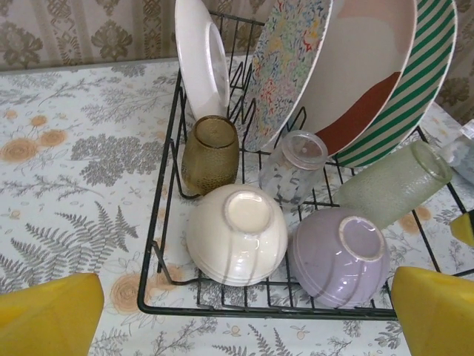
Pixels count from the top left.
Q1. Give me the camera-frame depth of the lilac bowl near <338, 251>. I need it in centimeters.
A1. about 28.5 centimeters

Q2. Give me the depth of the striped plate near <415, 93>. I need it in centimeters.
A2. about 31.5 centimeters

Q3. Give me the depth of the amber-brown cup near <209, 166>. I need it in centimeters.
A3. about 31.5 centimeters

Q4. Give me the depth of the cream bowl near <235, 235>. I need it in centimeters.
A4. about 27.3 centimeters

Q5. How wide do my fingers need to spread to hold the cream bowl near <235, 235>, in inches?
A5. about 4.0 inches

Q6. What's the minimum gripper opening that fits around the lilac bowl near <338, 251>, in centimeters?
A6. about 9.8 centimeters

